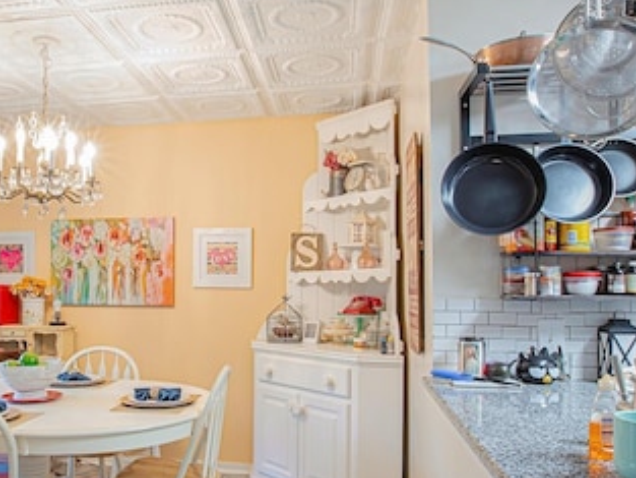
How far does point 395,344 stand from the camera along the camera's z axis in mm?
3291

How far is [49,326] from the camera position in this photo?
4.02 meters

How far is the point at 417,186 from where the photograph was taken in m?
2.75

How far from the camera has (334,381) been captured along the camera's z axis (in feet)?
10.8

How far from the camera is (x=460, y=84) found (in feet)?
8.18

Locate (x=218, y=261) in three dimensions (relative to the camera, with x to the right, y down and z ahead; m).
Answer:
(-0.69, 0.16, 4.18)

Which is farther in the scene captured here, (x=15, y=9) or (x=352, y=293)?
(x=352, y=293)

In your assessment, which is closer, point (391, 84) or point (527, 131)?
point (527, 131)

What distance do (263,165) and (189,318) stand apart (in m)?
1.15

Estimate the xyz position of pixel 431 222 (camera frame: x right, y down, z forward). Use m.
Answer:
(0.42, -0.05, 2.49)

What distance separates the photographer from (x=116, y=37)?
111 inches

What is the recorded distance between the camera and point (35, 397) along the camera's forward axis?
2562 mm

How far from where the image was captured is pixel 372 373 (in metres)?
3.20

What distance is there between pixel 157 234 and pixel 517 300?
8.50 ft

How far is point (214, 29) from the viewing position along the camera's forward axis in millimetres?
2803

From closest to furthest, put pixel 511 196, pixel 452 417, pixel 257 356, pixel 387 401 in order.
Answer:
pixel 452 417 → pixel 511 196 → pixel 387 401 → pixel 257 356

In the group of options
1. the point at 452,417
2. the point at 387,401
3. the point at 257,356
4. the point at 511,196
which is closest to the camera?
the point at 452,417

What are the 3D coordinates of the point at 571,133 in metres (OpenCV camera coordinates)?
(0.51, -0.21, 1.40)

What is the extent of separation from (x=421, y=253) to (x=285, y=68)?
1277mm

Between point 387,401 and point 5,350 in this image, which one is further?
point 5,350

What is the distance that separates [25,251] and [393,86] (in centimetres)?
276

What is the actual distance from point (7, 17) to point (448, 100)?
72.2 inches

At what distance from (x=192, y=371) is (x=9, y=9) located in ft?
8.27
